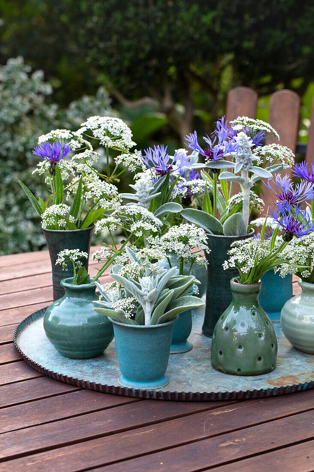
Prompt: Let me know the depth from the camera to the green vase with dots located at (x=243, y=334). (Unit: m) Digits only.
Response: 1.040

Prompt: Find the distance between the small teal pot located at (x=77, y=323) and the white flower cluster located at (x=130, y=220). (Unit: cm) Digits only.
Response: 15.8

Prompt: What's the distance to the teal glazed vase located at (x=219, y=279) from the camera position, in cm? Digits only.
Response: 114.0

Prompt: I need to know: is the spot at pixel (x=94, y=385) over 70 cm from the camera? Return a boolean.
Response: True

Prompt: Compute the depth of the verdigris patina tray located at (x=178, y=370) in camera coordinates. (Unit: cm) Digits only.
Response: 107.5

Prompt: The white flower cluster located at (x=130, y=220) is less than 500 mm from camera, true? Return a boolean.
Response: False

